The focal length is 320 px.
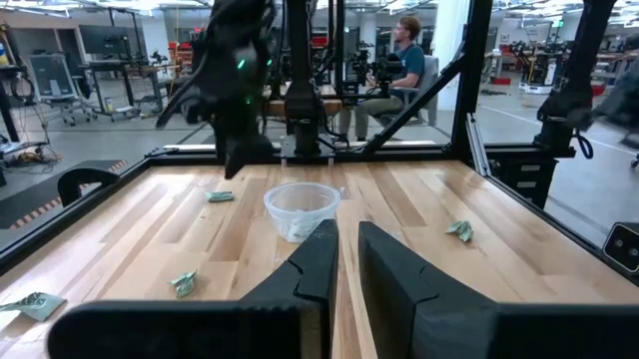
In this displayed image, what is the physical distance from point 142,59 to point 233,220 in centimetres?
460.3

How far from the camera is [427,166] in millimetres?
738

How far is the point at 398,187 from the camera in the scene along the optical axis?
62.3cm

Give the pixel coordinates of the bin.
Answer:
[301, 207]

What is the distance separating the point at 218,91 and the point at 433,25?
4.365m

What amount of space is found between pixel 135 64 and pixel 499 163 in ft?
15.322

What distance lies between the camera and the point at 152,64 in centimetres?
419.0

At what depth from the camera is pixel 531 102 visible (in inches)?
157.93

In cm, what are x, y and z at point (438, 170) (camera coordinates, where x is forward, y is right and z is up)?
(70.9, 25.6, 2.8)

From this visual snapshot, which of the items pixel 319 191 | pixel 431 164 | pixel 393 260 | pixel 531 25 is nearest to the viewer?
pixel 393 260

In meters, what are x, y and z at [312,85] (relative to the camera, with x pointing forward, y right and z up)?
(0.688, -0.022, 0.208)

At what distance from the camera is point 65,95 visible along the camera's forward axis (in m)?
3.800

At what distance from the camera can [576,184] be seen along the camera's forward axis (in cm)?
247.7

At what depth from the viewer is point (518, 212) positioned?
52.0cm

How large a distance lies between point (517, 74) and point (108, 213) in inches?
200.10

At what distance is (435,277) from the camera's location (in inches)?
2.67

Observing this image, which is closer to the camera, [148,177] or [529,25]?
[148,177]

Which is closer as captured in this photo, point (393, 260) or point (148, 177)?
point (393, 260)
